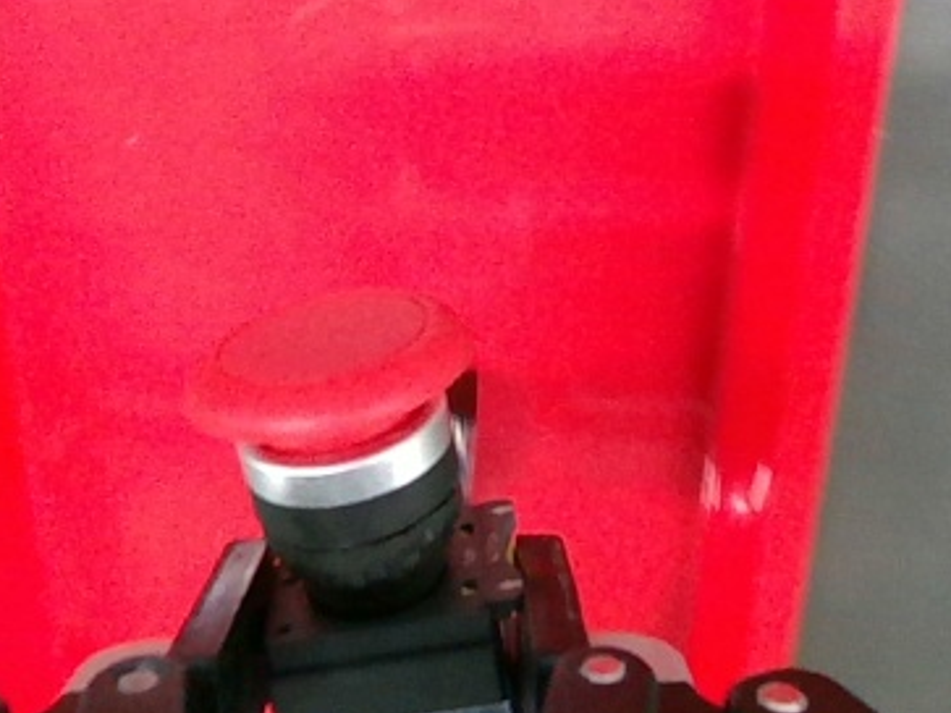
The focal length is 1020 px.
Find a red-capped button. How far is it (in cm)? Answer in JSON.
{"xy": [328, 373], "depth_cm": 13.0}
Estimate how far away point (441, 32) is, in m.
0.271
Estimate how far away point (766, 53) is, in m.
0.267
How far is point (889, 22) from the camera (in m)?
0.238
